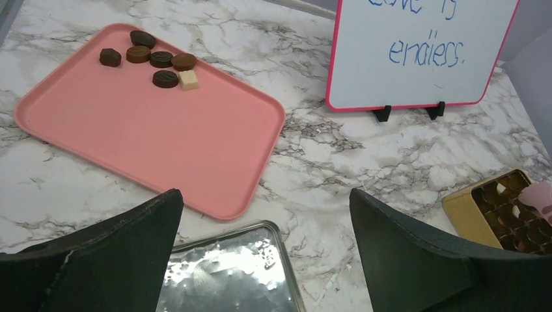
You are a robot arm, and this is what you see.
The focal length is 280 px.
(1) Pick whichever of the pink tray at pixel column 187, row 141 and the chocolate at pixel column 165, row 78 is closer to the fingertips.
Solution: The pink tray.
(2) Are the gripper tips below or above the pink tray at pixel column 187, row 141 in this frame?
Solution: Below.
